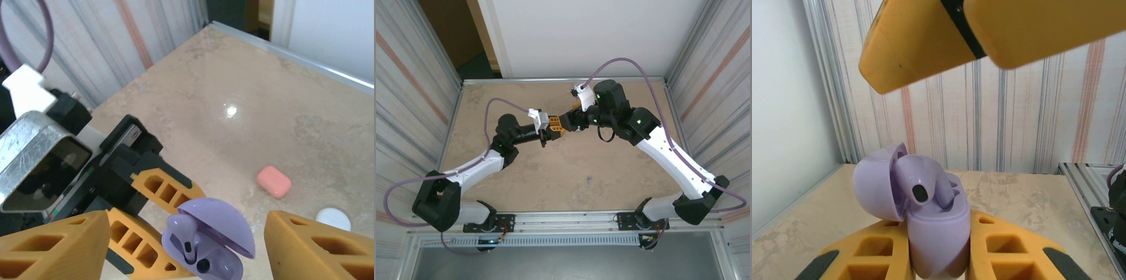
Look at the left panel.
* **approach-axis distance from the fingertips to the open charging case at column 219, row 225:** 16 millimetres.
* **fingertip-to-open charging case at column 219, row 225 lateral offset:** 16 millimetres right.
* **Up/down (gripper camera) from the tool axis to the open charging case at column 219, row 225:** Down.
